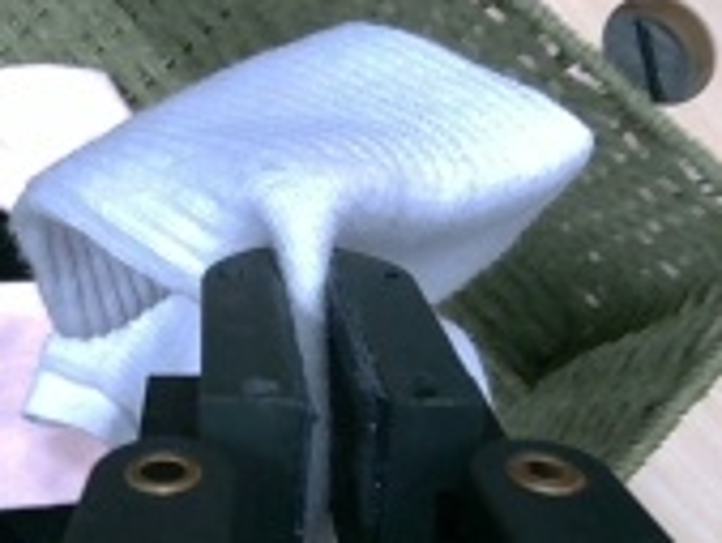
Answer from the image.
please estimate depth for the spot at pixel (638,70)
I'd estimate 0.421 metres.
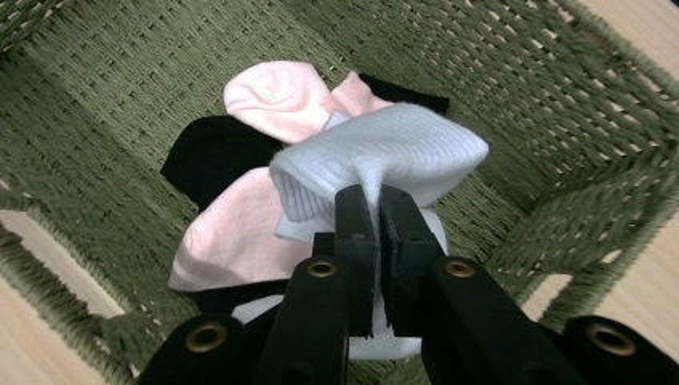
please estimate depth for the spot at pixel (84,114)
I'd estimate 0.264 metres.
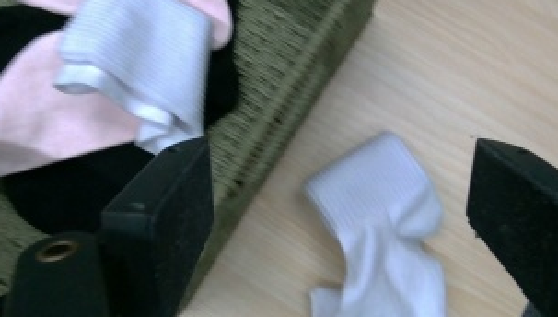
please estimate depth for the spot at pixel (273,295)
I'd estimate 0.271 metres.
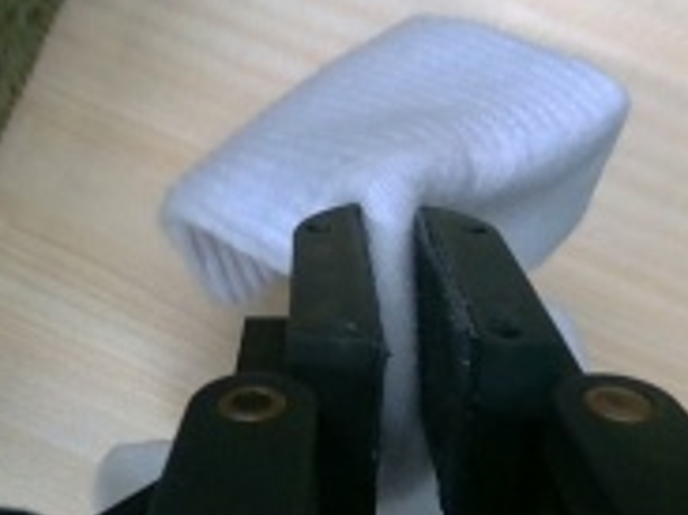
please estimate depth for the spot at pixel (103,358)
I'd estimate 0.213 metres.
